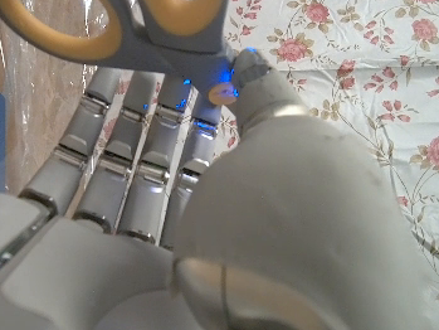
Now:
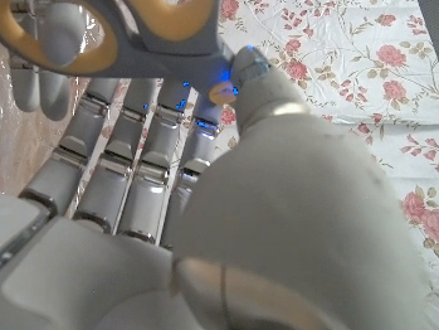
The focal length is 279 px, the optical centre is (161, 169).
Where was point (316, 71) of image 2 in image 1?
[338, 12]
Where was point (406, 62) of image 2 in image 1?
out of view
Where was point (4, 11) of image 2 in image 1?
moved
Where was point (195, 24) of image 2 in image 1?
moved
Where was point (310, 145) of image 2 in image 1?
on the gripper
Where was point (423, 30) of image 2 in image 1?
out of view
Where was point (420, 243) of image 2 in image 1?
out of view
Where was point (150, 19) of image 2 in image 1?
moved
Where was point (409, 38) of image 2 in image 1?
out of view
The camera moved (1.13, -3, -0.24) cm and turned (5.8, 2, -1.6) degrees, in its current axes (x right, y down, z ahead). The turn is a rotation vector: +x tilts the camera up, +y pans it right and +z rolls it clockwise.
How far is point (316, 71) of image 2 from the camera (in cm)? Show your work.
Match in image 1: (338, 12)
Lens distortion: small, but non-square pixels can throw off triangulation
Estimated depth ≈ 68.1 cm
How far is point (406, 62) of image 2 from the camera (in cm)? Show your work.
Match in image 1: out of view, so can't triangulate
Estimated depth ≈ 66.9 cm
